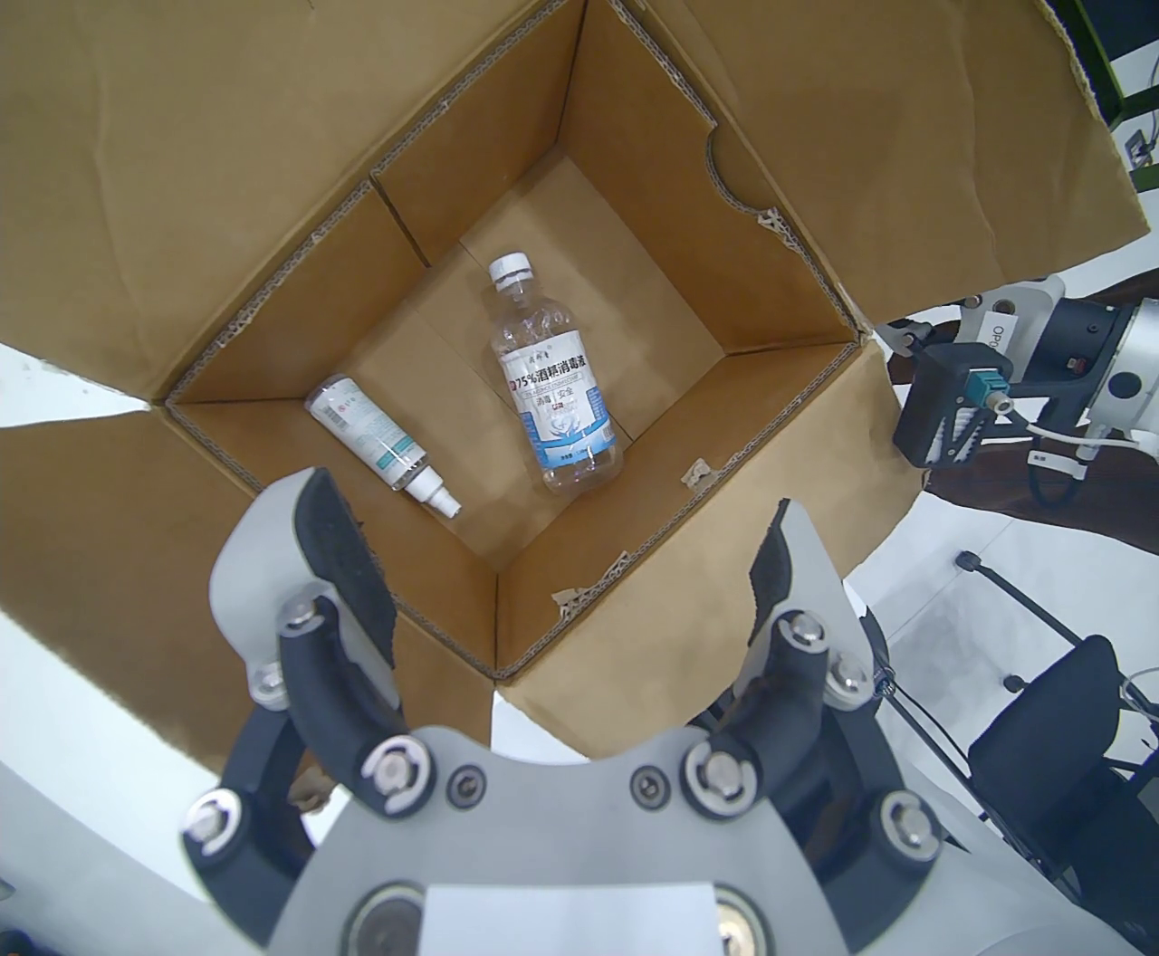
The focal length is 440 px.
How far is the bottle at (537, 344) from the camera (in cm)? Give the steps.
Real size ≈ 18.0 cm
Edges: (503, 255), (592, 486)
Size in the image = √((592 - 503)² + (486 - 255)²) = 248 px
Distance = focal length × real size / size in the image = 440 × 18.0 / 248 = 31.9 cm
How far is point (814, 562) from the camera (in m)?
0.10
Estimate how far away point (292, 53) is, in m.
0.15
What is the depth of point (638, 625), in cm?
24.3
